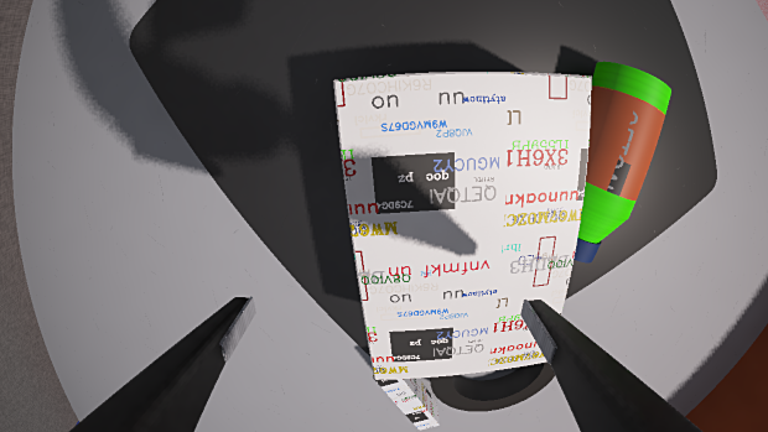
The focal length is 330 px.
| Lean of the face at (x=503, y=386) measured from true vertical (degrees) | 0 |
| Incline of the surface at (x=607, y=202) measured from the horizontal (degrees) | 20 |
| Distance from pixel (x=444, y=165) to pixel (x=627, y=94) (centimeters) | 11.0 |
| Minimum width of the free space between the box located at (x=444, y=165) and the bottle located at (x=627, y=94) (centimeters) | 1.1 |
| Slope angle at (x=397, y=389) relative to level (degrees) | 0 |
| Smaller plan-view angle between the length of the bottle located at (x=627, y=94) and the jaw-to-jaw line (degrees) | 78 |
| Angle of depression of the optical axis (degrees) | 67 |
